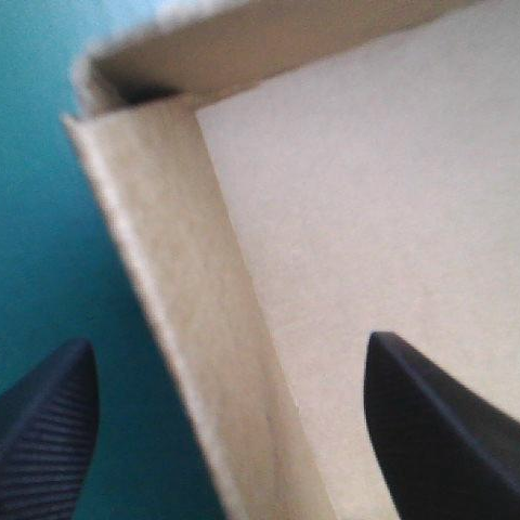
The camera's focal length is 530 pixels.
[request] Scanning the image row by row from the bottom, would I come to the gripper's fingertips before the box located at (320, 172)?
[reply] Yes.
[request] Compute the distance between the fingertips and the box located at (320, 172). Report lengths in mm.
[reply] ~89 millimetres.
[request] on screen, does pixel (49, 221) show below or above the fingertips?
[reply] Above.
